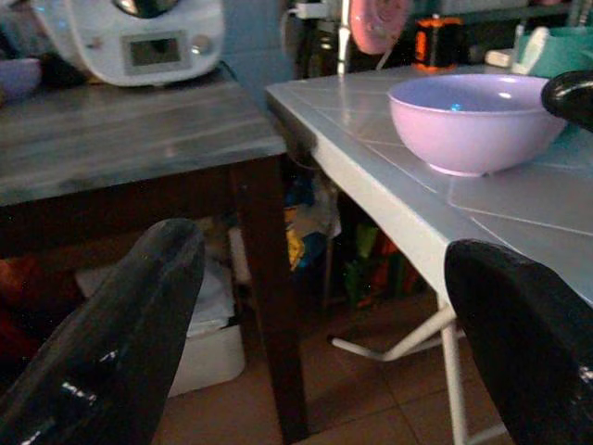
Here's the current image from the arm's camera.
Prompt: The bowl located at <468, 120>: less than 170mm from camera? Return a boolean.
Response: False

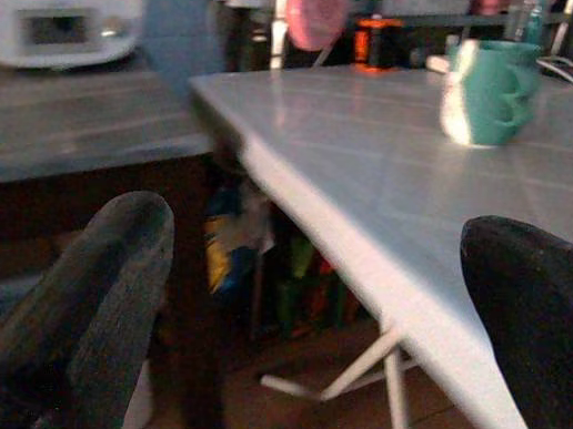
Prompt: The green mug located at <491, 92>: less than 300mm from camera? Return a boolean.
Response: False

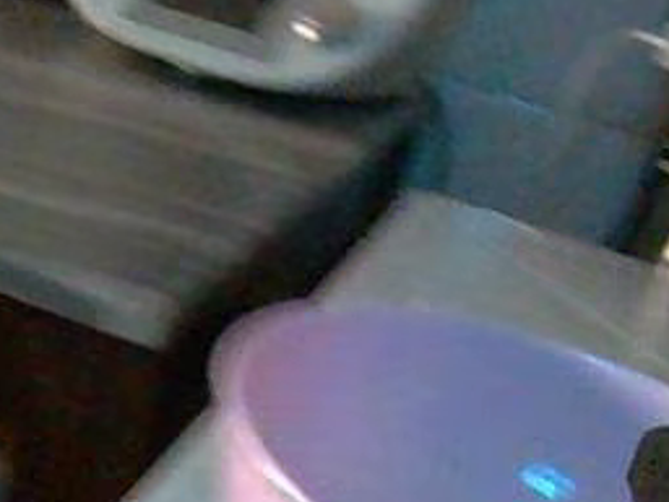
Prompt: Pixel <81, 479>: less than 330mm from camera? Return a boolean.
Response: False

